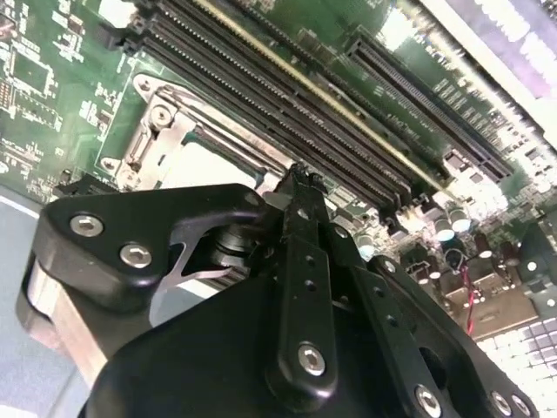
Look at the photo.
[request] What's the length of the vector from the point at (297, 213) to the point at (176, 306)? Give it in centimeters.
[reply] ~15.1 centimeters.
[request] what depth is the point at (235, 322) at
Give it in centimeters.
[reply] ~7.1 centimeters.
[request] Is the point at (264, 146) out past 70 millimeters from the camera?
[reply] Yes.
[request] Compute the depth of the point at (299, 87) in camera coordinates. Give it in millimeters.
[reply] ~137 millimeters.
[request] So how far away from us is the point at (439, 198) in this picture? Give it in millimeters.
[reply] ~156 millimeters.
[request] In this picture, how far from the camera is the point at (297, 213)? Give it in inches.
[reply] ~4.6 inches.
